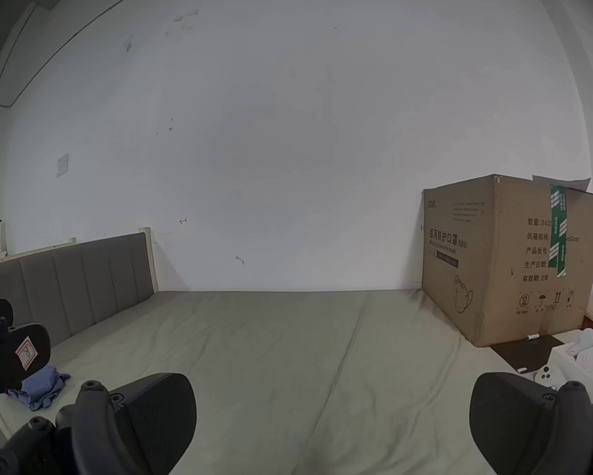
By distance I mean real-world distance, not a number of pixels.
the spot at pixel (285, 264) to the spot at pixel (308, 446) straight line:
95 centimeters.
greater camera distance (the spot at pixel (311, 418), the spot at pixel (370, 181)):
The spot at pixel (370, 181).
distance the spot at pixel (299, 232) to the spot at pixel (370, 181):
43 centimeters.
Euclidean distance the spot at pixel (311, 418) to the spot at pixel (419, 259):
98 centimeters.
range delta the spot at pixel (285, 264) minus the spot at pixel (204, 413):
84 centimeters.
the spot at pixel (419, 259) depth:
113 centimeters.
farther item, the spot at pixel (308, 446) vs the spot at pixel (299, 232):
The spot at pixel (299, 232).
